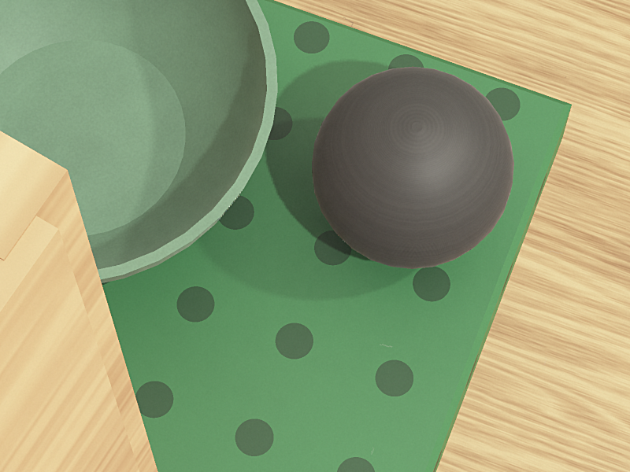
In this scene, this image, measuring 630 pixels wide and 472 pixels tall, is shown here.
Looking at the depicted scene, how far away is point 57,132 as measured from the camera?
0.60m

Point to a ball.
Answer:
(413,167)

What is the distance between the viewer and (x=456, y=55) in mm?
1376

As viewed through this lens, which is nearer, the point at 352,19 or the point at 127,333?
the point at 127,333

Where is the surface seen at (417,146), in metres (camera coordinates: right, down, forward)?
(0.027, -0.024, 0.544)

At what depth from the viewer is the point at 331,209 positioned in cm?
56.0

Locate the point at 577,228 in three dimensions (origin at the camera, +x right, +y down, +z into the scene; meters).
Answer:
(0.172, -0.005, 1.331)

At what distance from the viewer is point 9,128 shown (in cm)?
60.3

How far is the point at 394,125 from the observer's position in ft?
1.79

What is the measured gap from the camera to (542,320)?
1.31m

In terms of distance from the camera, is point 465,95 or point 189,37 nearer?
point 465,95

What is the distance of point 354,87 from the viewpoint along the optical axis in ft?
1.85

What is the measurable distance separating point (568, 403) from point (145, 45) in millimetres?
730

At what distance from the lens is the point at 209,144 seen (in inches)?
23.37

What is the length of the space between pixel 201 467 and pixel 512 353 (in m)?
0.75

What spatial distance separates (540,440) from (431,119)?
0.76 meters

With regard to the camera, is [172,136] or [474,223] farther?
[172,136]
